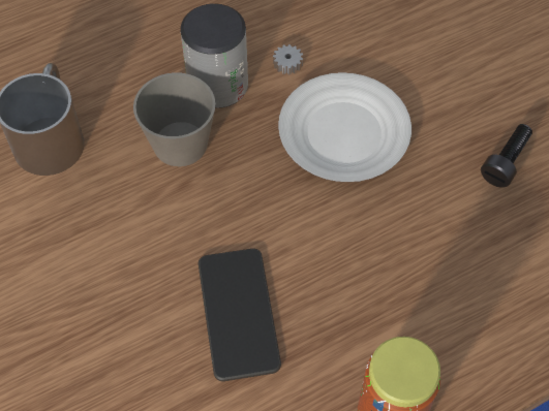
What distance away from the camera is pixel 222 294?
40.71 inches

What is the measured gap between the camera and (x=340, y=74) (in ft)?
3.848

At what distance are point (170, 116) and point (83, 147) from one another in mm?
108

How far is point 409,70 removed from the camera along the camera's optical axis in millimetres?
1199

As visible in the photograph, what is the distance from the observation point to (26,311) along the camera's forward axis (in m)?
1.034

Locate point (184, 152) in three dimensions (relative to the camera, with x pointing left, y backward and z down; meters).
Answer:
(0.101, -1.091, -0.060)

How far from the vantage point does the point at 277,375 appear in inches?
39.22

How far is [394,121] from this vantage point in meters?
1.145

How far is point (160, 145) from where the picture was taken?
1.077 m

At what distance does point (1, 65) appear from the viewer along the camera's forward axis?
3.945ft

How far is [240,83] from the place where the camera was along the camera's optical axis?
114.5cm

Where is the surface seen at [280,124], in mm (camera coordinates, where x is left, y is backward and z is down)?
(-7, -1135, -96)

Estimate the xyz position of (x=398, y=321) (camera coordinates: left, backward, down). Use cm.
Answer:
(-13.3, -102.6, 12.4)
